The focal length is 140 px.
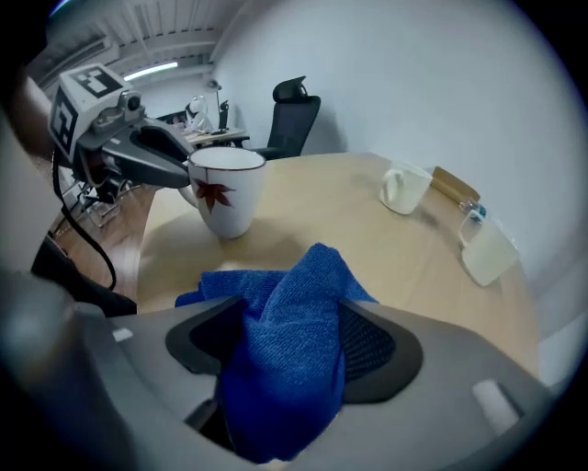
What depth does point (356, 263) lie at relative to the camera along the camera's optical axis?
159 millimetres

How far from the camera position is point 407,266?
156mm

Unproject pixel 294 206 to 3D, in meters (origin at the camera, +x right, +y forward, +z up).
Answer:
(0.003, 0.236, 0.042)

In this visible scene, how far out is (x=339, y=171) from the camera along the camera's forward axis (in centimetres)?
38.1

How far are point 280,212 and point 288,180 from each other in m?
0.123

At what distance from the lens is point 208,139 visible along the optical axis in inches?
35.13

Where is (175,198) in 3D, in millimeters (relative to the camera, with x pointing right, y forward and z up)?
(-256, 245, 71)

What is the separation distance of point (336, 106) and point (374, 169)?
65.4cm

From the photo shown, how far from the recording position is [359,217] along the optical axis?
226mm

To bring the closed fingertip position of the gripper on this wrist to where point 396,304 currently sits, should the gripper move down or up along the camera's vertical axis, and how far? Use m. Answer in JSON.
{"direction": "down", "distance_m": 0.027}

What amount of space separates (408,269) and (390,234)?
0.066 metres

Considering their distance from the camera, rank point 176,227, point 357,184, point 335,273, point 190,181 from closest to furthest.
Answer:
1. point 335,273
2. point 190,181
3. point 176,227
4. point 357,184

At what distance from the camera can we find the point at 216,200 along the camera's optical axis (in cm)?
11.8

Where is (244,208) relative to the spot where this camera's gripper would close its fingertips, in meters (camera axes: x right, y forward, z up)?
(-0.043, 0.034, 0.077)

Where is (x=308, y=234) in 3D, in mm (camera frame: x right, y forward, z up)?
(21, 191, -4)

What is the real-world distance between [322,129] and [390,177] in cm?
96.5

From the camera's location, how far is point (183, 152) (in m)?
0.128

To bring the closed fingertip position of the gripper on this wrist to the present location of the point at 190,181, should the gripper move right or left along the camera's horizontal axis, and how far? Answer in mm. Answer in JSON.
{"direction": "left", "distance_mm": 94}

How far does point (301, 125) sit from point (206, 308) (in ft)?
3.156

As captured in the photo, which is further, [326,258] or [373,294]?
[373,294]

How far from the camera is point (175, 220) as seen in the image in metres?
0.197

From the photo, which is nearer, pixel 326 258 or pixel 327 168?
pixel 326 258

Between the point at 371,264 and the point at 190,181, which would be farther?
the point at 371,264

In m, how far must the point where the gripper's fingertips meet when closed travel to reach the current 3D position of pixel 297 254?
0.065

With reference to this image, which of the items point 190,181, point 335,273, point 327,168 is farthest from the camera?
point 327,168

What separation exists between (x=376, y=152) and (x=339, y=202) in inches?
27.46

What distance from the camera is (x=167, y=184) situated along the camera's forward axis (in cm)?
11.0
